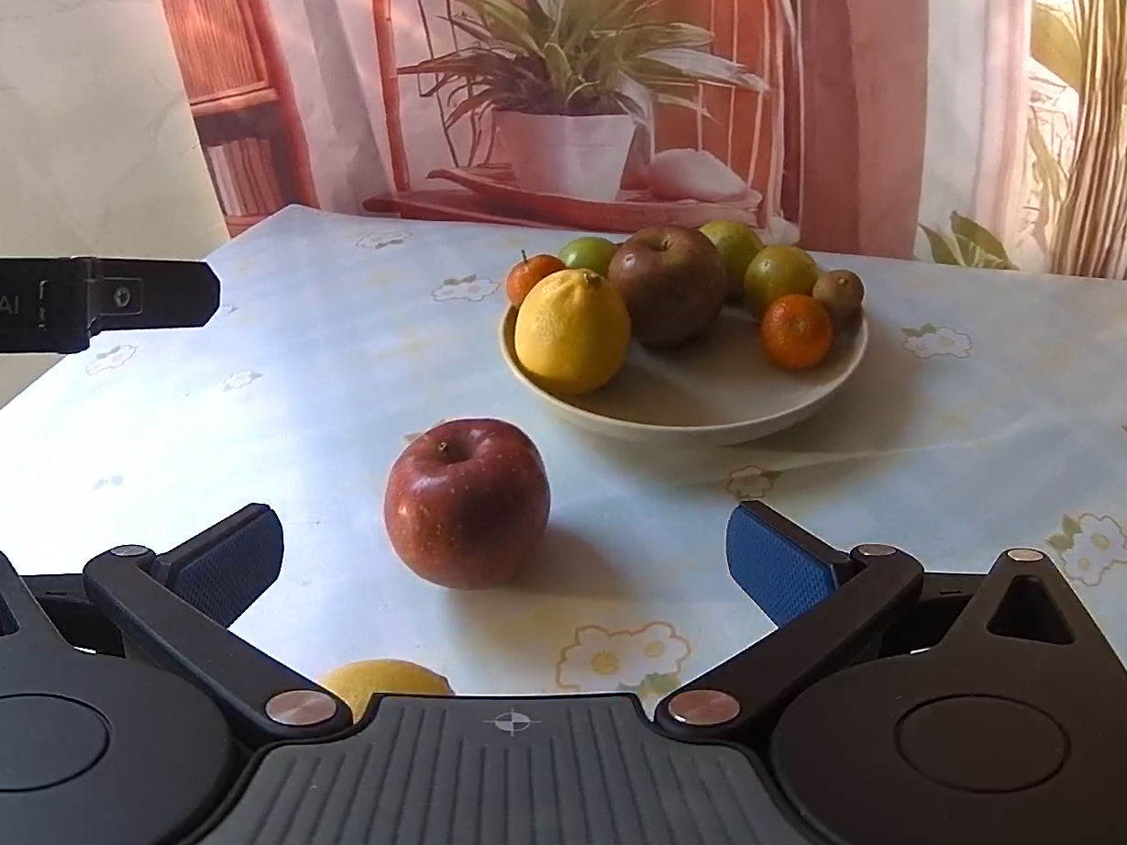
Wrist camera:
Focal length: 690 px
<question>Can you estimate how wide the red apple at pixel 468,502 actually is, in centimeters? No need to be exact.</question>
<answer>around 6 cm</answer>
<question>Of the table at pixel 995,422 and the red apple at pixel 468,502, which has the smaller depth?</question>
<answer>the red apple</answer>
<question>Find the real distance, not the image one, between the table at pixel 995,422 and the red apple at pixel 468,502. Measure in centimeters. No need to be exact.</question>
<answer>around 26 cm</answer>
